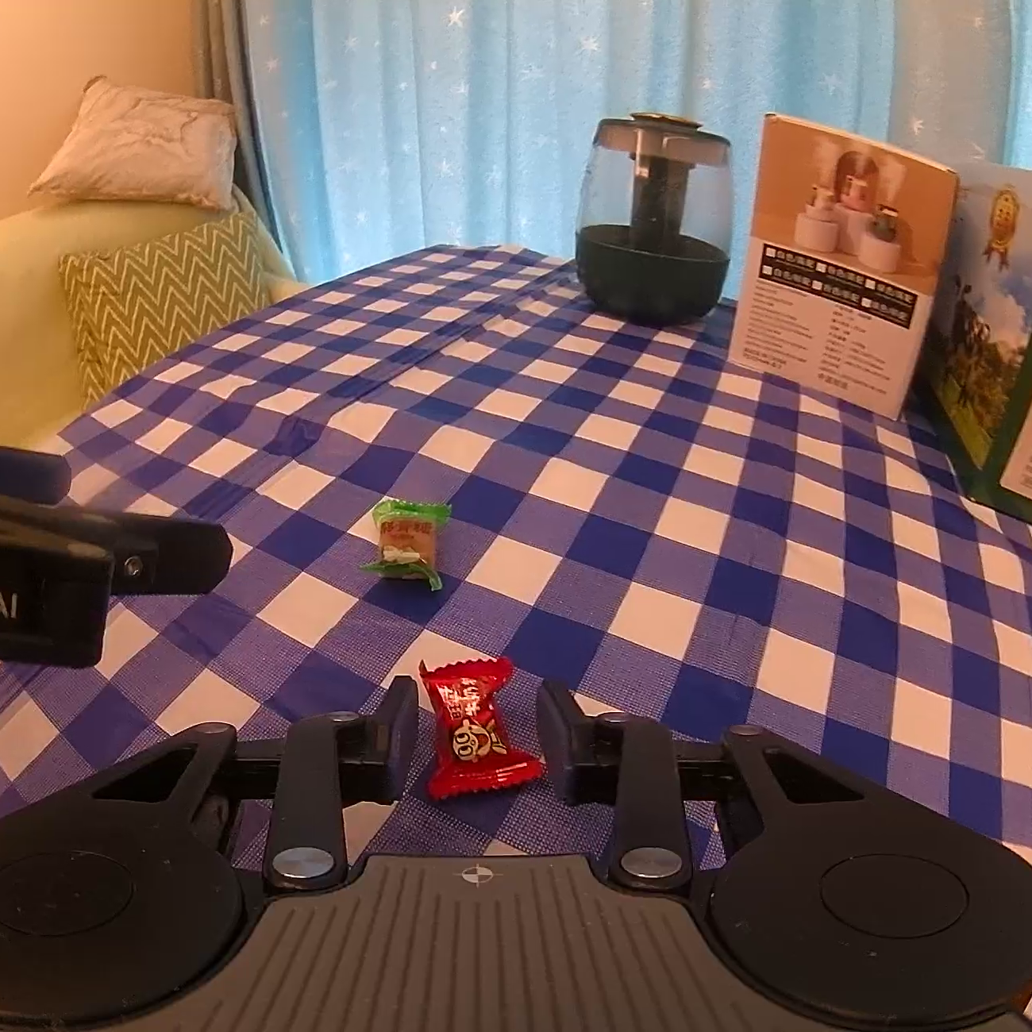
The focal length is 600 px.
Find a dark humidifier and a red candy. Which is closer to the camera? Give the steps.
Dark humidifier: pixel (656, 202), depth ≈ 39.3 cm
Red candy: pixel (471, 743), depth ≈ 15.8 cm
Depths: 15.8 < 39.3
Closer: red candy
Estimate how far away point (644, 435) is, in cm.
29.6
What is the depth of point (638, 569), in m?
0.22
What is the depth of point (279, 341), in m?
0.39
